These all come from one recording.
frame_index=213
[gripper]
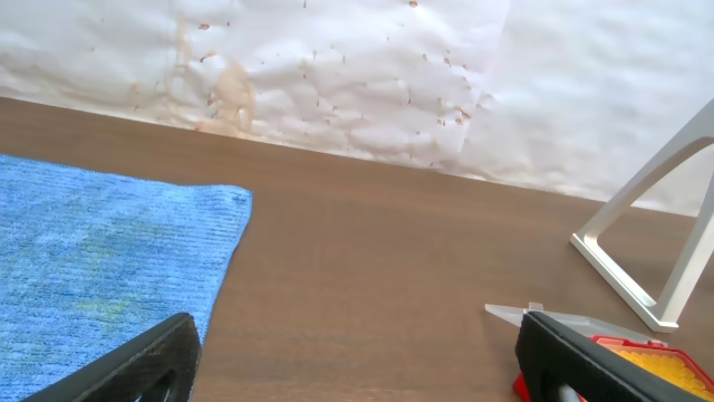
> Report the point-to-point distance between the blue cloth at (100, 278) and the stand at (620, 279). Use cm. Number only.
56.3
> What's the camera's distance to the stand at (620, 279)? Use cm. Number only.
44.4
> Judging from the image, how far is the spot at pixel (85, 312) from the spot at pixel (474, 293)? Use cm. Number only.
35.4
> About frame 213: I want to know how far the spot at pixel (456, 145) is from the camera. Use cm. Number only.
63.4
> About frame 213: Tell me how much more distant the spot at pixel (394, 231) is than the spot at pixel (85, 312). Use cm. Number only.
18.8
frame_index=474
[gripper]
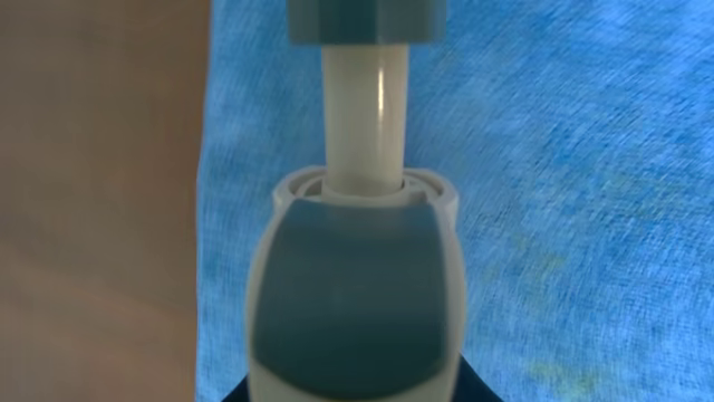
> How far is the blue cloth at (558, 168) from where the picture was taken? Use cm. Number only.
16.4
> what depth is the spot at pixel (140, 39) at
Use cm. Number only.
19.3
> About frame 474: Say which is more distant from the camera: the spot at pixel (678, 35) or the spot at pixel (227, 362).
spot at pixel (227, 362)
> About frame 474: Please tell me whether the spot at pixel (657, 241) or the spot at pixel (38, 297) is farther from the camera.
spot at pixel (38, 297)
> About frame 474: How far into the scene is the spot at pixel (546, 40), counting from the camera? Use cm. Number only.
15.1
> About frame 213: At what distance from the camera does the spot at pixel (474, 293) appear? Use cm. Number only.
38.7
